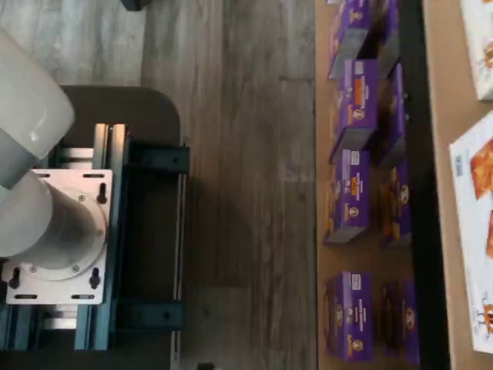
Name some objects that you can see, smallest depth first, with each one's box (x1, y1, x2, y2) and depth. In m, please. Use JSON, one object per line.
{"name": "white food box", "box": [450, 111, 493, 354], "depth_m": 0.303}
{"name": "purple box", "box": [326, 271, 374, 362], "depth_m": 0.736}
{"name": "purple box", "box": [402, 278, 420, 365], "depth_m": 0.767}
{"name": "purple box", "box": [324, 150, 370, 244], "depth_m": 0.795}
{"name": "purple box", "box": [330, 59, 377, 162], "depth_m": 0.833}
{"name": "purple box", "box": [389, 160, 411, 246], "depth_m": 0.852}
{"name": "purple box", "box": [379, 281, 402, 356], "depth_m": 0.876}
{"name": "purple box", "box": [328, 0, 372, 79], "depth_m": 0.877}
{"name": "purple box", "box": [381, 63, 406, 167], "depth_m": 0.907}
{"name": "purple box", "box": [377, 0, 400, 79], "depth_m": 0.979}

